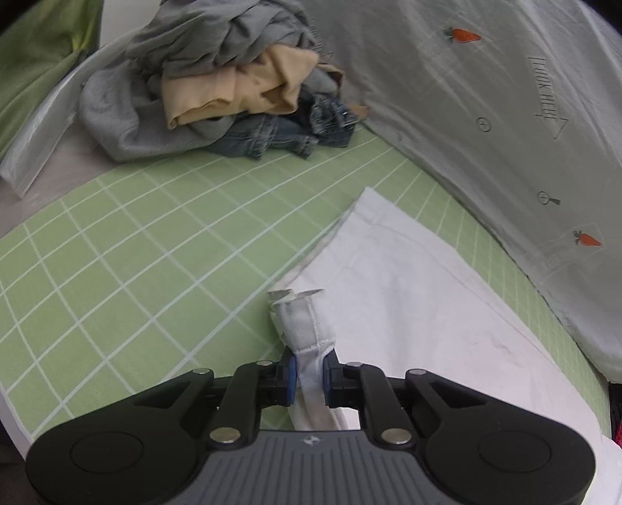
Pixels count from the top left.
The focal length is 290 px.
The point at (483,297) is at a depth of 32.3 cm.
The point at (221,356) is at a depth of 19.1 cm.
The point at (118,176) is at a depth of 23.9 cm.
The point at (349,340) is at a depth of 23.0 cm.
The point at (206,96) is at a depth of 23.0 cm.
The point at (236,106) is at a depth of 25.2 cm.
